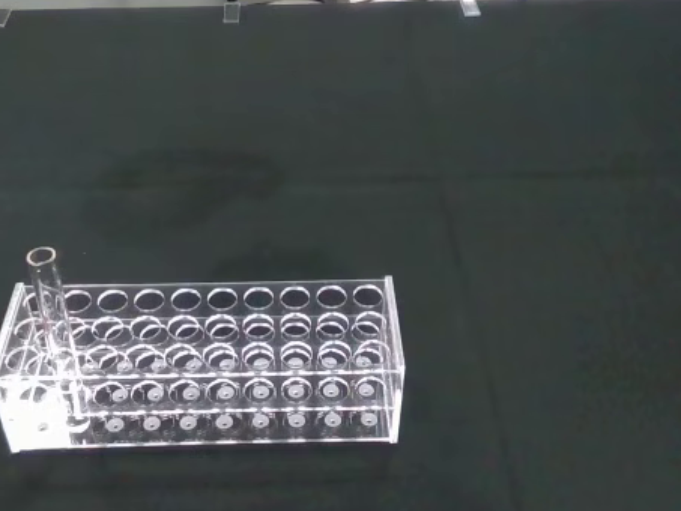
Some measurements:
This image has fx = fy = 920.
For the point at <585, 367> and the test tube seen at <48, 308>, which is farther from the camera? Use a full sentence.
Of the point at <585, 367> and the test tube seen at <48, 308>, the one farther from the camera is the point at <585, 367>.
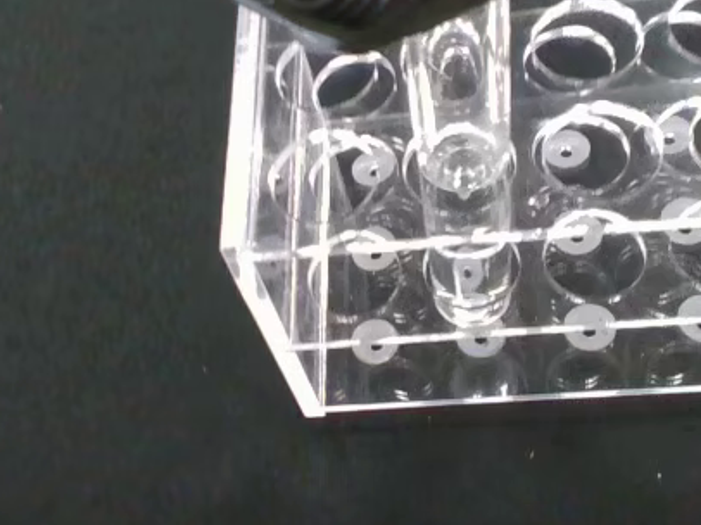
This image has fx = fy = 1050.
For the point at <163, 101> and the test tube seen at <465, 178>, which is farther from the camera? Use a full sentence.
Of the point at <163, 101> and the test tube seen at <465, 178>, the one farther from the camera is the point at <163, 101>.
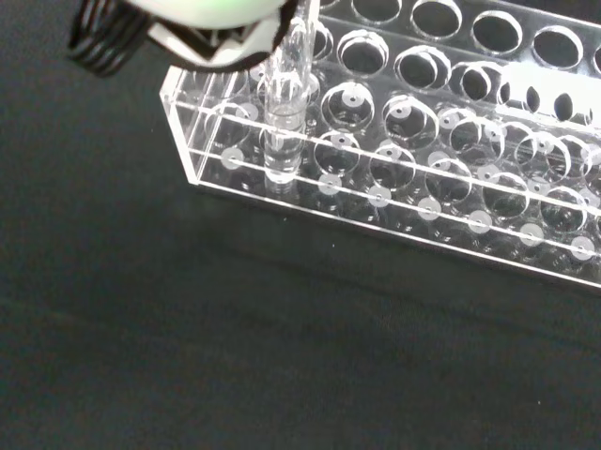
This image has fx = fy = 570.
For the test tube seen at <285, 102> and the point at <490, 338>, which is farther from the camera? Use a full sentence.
Of the test tube seen at <285, 102> and the point at <490, 338>, the one farther from the camera is the point at <490, 338>.
